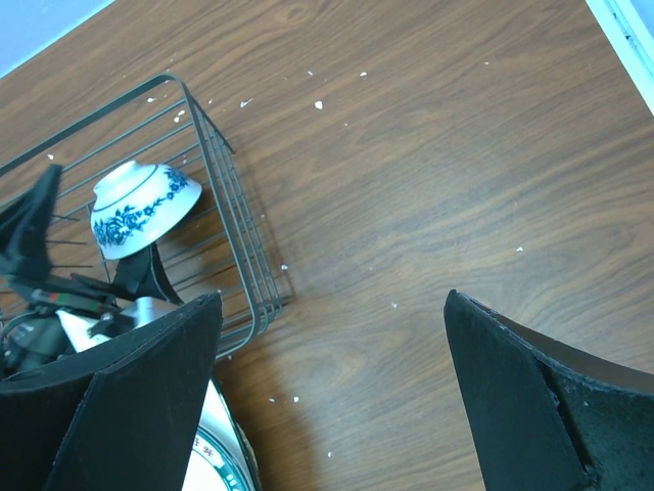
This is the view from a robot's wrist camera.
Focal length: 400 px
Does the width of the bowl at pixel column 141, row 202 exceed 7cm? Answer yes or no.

Yes

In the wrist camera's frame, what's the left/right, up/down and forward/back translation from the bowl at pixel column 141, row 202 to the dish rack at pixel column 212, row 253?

Right 3.4cm, down 4.6cm, forward 9.7cm

